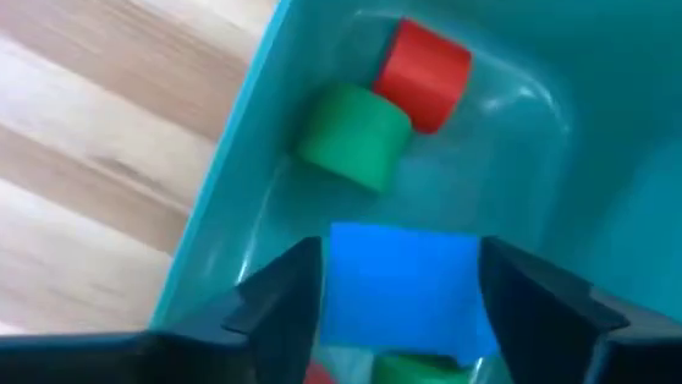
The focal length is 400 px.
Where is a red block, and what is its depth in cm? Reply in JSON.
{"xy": [424, 69], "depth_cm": 14.8}
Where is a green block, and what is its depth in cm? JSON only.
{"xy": [356, 133], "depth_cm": 13.9}
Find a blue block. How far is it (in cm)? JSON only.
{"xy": [403, 285], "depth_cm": 10.5}
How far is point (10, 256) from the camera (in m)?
0.138
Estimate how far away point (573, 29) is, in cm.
14.8
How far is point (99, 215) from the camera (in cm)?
14.4
